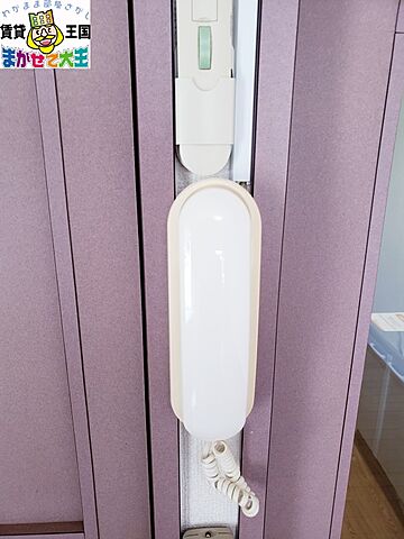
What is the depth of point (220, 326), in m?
0.319
